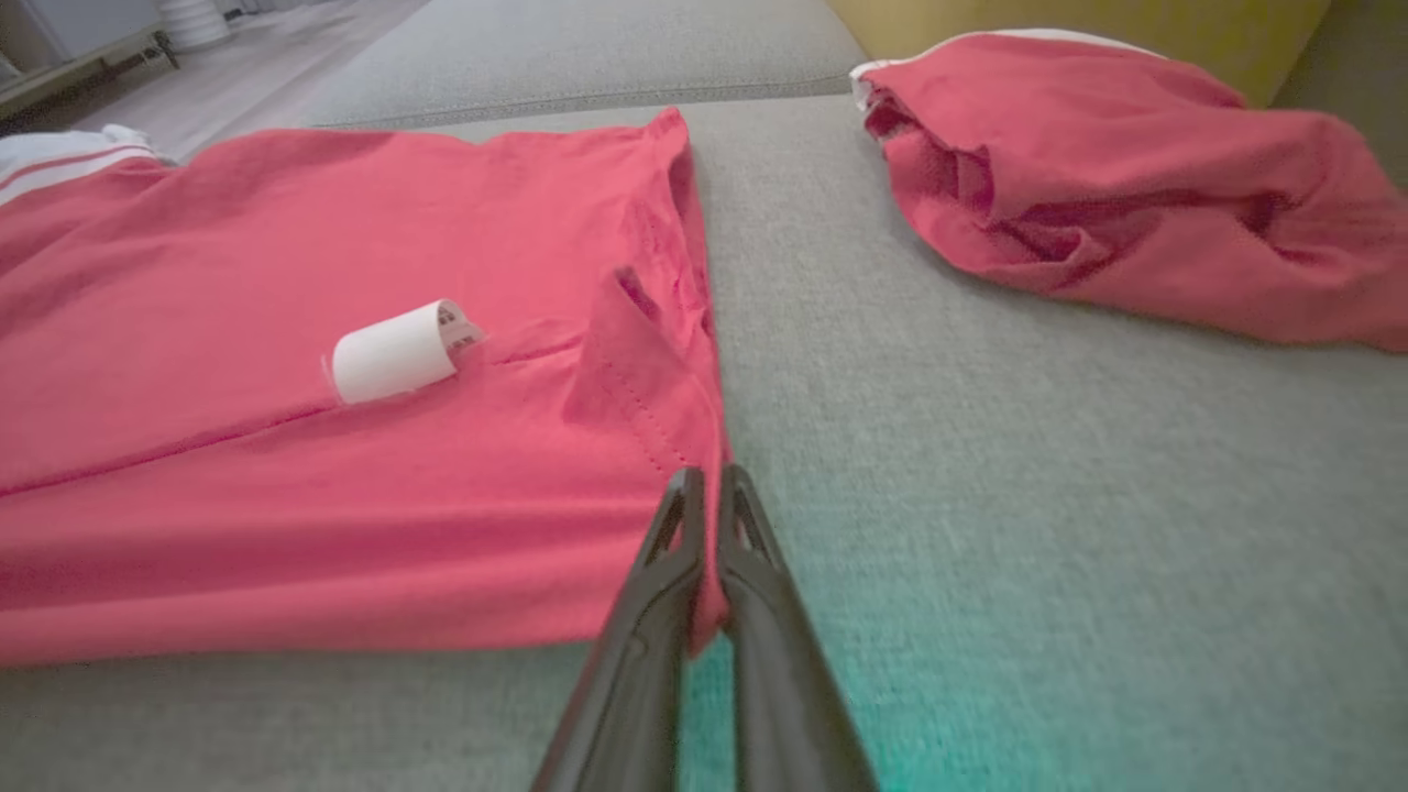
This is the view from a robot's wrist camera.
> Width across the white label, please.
1.8 cm
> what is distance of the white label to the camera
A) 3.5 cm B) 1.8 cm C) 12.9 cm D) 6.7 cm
C
